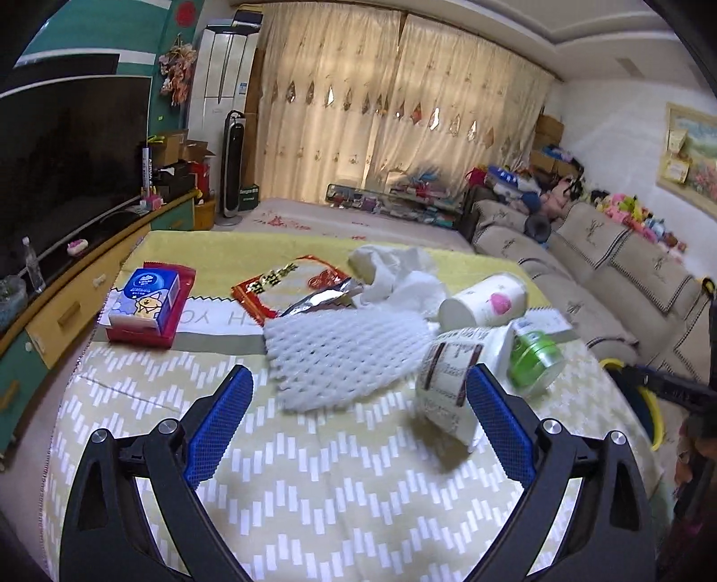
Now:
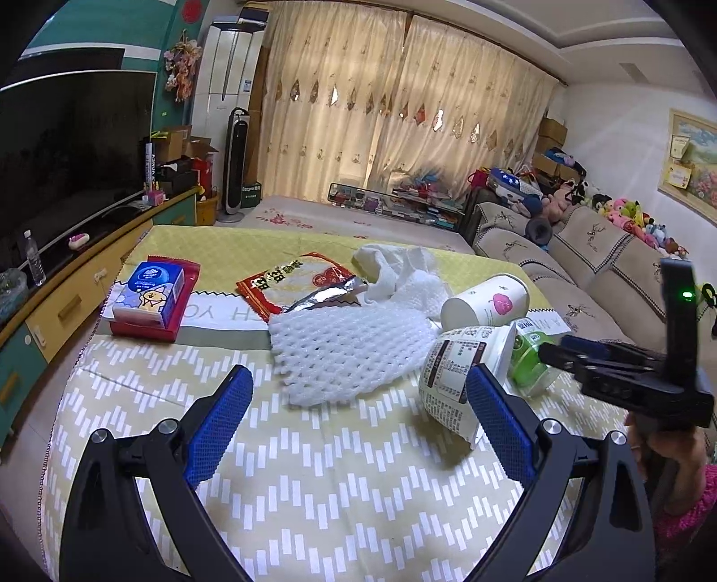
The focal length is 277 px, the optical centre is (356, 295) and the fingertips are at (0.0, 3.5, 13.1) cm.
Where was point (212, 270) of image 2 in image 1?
[207, 275]
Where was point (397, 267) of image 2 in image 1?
[394, 268]
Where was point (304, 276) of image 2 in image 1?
[299, 279]
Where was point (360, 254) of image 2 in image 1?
[355, 255]
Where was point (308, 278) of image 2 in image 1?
[303, 281]
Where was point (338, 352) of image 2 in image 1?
[333, 356]
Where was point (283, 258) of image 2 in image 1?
[278, 262]
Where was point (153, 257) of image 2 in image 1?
[149, 263]
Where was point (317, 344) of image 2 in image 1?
[312, 347]
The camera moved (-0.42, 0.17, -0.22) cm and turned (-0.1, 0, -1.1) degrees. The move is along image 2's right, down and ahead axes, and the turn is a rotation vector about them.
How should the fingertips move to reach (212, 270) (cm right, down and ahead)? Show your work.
Match in image 1: (207, 275)
Lens distortion: too large to triangulate
Estimated depth ≈ 27.6 cm
Right of the camera ≈ -16.0 cm
Down from the camera ≈ -2.8 cm
Offset = (right, down, depth) - fingertips = (-16.0, -2.8, 27.6) - (0.0, 3.5, 13.1) = (-16.0, -6.3, 14.5) cm
Between the fingers? no
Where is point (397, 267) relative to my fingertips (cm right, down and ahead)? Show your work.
Match in image 1: (394, 268)
Lens distortion: small
Without the rotation = (394, 268) rotated by (0.1, 0, 1.1) degrees = (395, 268)
Shift in x = 395 - 397 = -2 px, too small to triangulate
Estimated depth ≈ 29.8 cm
Right of the camera = (x - centre x) * depth / focal length = (397 - 356) * 29.8 / 277 = 4.4 cm
Down from the camera = (y - centre y) * depth / focal length = (267 - 295) * 29.8 / 277 = -3.0 cm
Offset = (right, down, depth) - fingertips = (4.4, -3.0, 29.8) - (0.0, 3.5, 13.1) = (4.4, -6.5, 16.7) cm
Between the fingers? no
